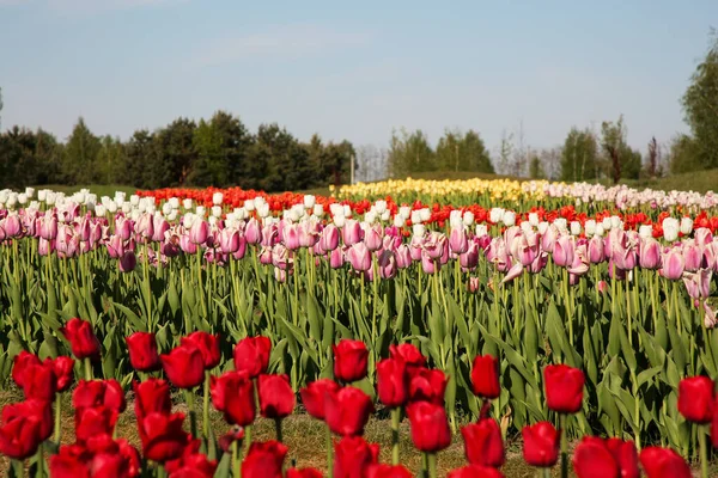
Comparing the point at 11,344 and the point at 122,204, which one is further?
the point at 122,204

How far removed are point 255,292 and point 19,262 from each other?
246 centimetres

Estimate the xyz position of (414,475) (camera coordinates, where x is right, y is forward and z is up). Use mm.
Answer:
(293, 4250, -1245)

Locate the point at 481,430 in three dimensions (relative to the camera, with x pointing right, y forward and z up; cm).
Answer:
(29, 189, -45)

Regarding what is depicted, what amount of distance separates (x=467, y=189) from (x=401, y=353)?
15.4 meters

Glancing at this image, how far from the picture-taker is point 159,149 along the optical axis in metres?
40.7

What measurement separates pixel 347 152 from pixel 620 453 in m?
54.0

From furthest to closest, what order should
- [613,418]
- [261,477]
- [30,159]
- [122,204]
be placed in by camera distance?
[30,159] → [122,204] → [613,418] → [261,477]

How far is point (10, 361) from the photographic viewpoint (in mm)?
5480

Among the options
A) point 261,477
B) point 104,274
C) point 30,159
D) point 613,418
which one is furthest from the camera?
point 30,159

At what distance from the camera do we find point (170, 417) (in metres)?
1.99

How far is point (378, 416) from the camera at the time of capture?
16.2 feet

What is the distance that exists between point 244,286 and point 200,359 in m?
3.41

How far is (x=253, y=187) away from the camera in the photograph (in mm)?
41938

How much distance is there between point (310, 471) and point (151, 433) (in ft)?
1.64

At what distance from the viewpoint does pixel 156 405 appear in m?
2.14

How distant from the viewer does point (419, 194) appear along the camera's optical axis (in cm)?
1852

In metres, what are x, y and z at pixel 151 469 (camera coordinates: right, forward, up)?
(-0.61, 2.37, -0.68)

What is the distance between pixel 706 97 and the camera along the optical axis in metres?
47.6

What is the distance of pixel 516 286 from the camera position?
4.79 m

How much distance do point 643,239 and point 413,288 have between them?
1.94 metres

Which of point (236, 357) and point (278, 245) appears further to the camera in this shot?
point (278, 245)

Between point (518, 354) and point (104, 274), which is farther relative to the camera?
point (104, 274)
